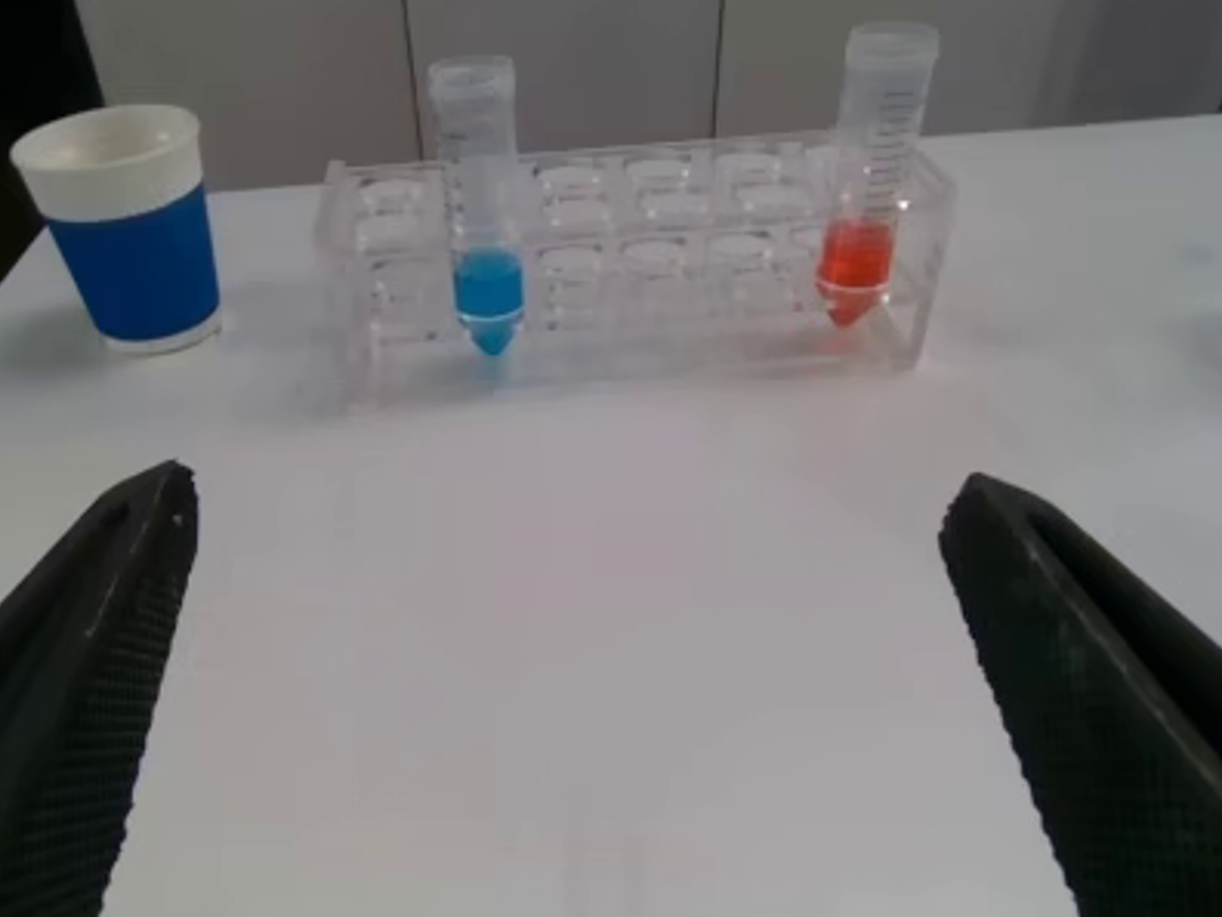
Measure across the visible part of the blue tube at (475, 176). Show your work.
Physical span: about 11.0 cm
Opposite edges: (469, 57), (485, 352)
Span in pixels = sqrt((485 - 469)^2 + (352 - 57)^2) = 295 px
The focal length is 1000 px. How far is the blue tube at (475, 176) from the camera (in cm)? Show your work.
Distance from the camera = focal length * physical span / span in pixels = 1000 * 11.0 / 295 = 37.3 cm
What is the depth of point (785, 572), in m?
0.324
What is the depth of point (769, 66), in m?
1.243
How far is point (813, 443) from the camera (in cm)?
37.4
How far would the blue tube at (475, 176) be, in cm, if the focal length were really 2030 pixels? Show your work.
Distance from the camera = focal length * physical span / span in pixels = 2030 * 11.0 / 295 = 75.7 cm
